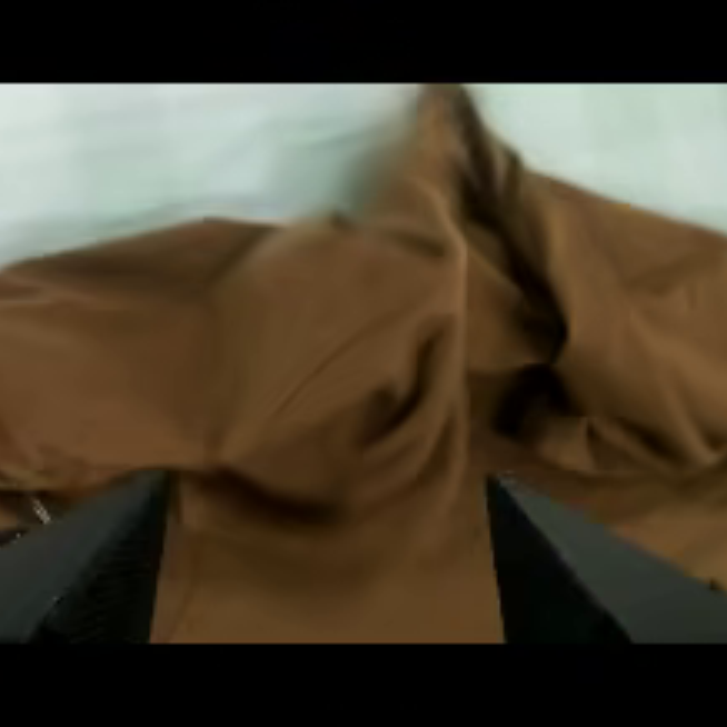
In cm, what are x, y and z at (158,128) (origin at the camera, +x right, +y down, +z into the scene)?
(-8.3, -9.6, 32.5)

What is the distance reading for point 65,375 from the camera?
31.4cm

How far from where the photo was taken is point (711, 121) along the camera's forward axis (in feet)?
1.327

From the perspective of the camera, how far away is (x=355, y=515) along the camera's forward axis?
1.159 ft

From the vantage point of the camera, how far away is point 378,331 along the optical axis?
34.7 cm

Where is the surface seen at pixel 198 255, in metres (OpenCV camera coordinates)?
(-0.068, -0.045, 0.330)

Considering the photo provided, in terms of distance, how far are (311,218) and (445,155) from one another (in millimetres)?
68

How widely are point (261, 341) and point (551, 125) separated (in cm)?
17.1

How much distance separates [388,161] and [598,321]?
0.121 m

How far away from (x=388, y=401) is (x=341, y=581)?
0.083 m

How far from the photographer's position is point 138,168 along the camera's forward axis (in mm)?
322

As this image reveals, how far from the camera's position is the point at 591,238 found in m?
0.379

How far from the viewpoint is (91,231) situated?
1.037 ft

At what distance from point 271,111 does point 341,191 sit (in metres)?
0.044

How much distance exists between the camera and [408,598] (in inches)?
14.31

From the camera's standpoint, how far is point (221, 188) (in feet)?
1.090

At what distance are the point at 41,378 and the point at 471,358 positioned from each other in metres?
0.184

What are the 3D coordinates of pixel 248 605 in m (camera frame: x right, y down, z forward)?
(-0.049, 0.104, 0.342)
